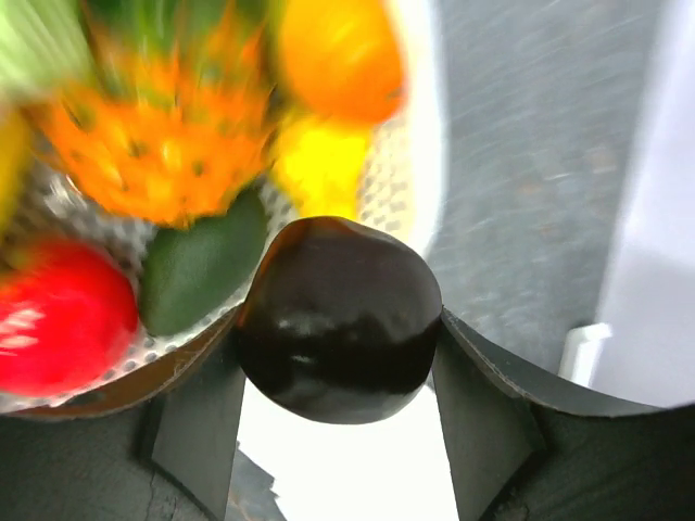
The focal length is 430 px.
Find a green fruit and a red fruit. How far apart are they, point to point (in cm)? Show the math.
Green fruit: pixel (199, 265), depth: about 22.5 cm
Red fruit: pixel (68, 308), depth: about 19.2 cm
Gap across the image: about 5.3 cm
Depth gap = 22.5 - 19.2 = 3.3 cm
Distance = sqrt(gap across the image^2 + depth gap^2) = sqrt(5.3^2 + 3.3^2) = 6.2 cm
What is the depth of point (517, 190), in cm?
37.1
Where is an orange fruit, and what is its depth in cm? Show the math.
Location: (339, 49)
Opposite edges: (278, 61), (402, 61)
Size in pixels = 402 - 278 = 124 px
Physical size: about 5.3 cm
Distance from the camera = focal length * physical size / size in pixels = 430 * 5.3 / 124 = 18.4 cm
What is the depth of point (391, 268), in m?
0.13
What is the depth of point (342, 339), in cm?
12.0
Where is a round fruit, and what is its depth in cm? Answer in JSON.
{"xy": [337, 325], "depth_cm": 12.1}
